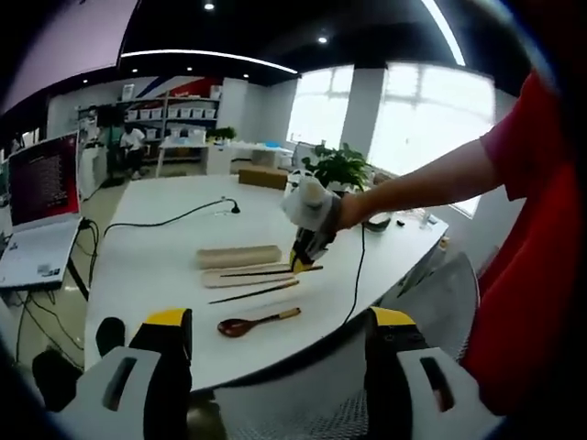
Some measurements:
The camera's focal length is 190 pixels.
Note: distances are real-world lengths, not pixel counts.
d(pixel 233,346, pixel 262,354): 2.2 inches.
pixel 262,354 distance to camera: 11.4 inches.
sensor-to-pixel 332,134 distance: 143.4 inches.
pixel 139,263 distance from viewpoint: 15.8 inches.
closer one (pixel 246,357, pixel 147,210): Pixel 246,357.
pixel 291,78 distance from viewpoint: 175.4 inches.
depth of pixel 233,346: 11.5 inches.
